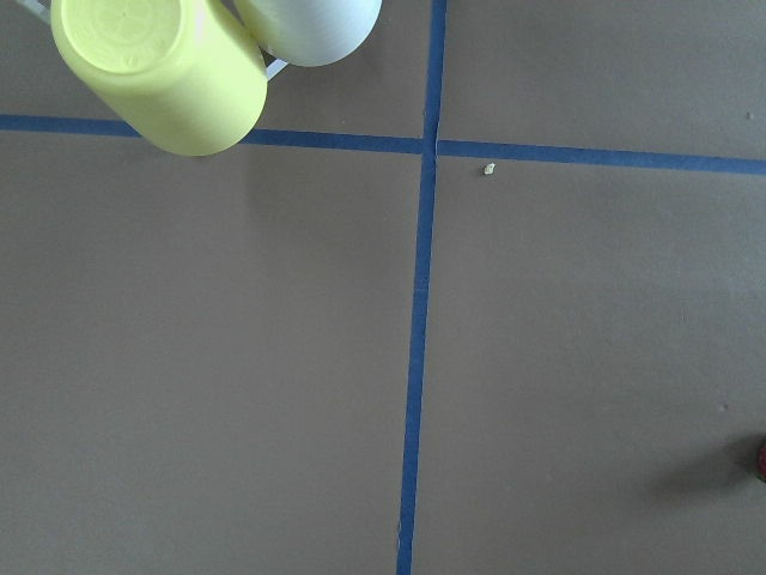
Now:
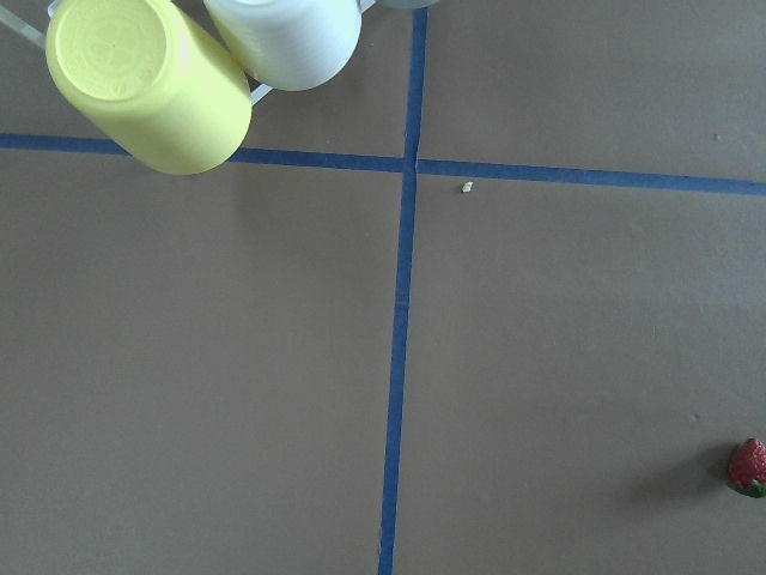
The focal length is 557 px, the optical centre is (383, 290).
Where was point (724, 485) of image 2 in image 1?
[753, 477]
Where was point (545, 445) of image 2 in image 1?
[568, 436]
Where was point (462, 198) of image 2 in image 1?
[484, 180]
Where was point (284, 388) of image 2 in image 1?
[299, 379]
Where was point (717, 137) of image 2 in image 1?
[750, 116]
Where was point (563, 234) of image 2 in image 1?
[588, 218]
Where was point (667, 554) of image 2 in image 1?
[693, 547]
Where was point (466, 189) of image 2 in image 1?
[488, 172]
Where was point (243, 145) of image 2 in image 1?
[257, 125]
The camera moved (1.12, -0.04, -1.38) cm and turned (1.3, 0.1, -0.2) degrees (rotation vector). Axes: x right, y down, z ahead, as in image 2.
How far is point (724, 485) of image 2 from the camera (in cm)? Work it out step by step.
In image 1: (753, 477)
Lens distortion: small
Without the rotation = (753, 477) rotated by (-1.3, -0.1, 0.2) degrees = (754, 492)
Parallax in x = 754 - 724 = 30 px
Pixels from centre = 754 - 383 = 371 px
Depth = (focal length · move right - pixels from centre · move ahead) / parallax = (557 · 1.12 - 371 · (-1.38)) / 30 = (623.84 - (-511.98)) / 30 = 1135.82 / 30 = 37.9 cm
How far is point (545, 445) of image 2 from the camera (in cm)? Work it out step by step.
In image 1: (568, 436)
Lens distortion: small
Without the rotation = (568, 436) rotated by (-1.3, -0.1, 0.2) degrees = (568, 450)
Parallax in x = 568 - 545 = 23 px
Pixels from centre = 568 - 383 = 185 px
Depth = (focal length · move right - pixels from centre · move ahead) / parallax = (557 · 1.12 - 185 · (-1.38)) / 23 = (623.84 - (-255.3)) / 23 = 879.14 / 23 = 38.2 cm
